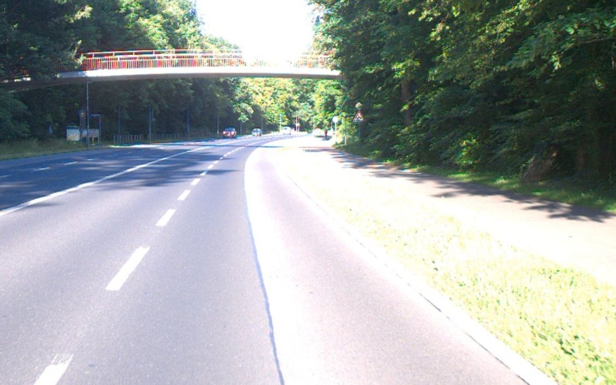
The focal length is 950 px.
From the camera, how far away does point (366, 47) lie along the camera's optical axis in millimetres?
45826

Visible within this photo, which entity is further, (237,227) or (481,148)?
(481,148)

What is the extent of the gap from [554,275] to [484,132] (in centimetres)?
2414

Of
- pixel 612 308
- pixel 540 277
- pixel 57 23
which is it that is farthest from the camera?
pixel 57 23

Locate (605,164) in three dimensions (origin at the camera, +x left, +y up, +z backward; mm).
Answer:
(-7248, 671, -23871)

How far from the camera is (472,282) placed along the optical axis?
9.76 m

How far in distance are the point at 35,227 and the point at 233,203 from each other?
590cm

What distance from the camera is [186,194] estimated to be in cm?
2161

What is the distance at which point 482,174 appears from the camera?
95.4 feet

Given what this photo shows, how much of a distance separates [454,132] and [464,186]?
11.1 meters

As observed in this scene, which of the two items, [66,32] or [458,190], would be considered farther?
[66,32]

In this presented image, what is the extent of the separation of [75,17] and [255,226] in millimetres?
55573

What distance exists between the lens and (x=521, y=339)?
284 inches

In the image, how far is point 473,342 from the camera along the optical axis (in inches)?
283

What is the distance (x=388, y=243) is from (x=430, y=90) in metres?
23.7

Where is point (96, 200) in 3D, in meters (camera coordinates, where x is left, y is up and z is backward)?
(4.26, -0.15, -19.01)

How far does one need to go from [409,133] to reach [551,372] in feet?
113

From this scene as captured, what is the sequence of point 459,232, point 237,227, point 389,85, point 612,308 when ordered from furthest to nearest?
1. point 389,85
2. point 237,227
3. point 459,232
4. point 612,308

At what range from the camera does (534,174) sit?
25.2 m

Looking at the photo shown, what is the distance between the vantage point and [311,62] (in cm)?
7176

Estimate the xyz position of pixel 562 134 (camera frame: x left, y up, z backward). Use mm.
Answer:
(-6419, 1428, -24538)

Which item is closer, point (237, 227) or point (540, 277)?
point (540, 277)

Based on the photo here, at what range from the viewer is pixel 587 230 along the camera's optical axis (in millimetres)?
14538
